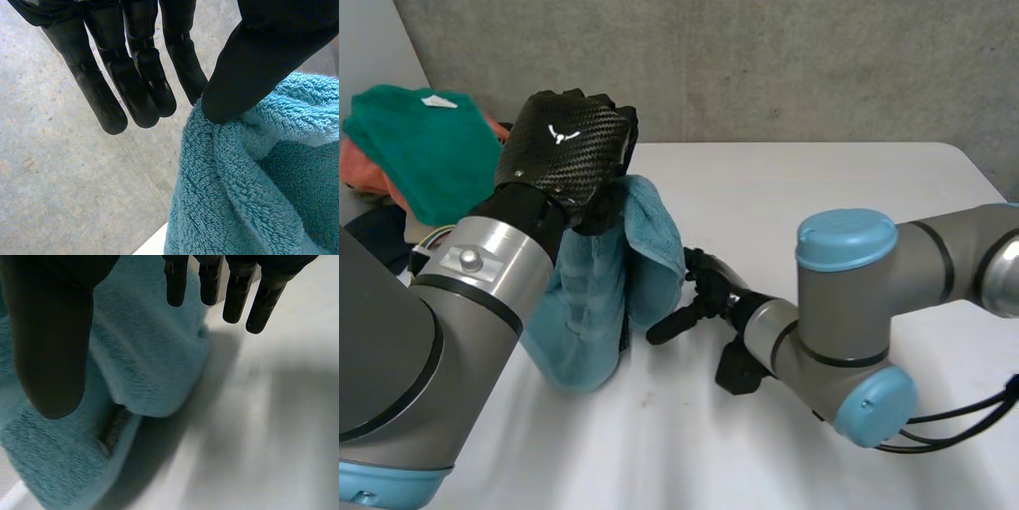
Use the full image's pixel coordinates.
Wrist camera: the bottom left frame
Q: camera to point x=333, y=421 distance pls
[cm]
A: 12.7 cm
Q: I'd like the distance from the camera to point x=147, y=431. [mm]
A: 262 mm
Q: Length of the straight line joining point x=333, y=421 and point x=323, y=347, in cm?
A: 8.7 cm
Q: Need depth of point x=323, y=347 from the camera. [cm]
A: 18.4 cm
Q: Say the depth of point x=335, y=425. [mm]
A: 124 mm
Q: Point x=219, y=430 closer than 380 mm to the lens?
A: Yes
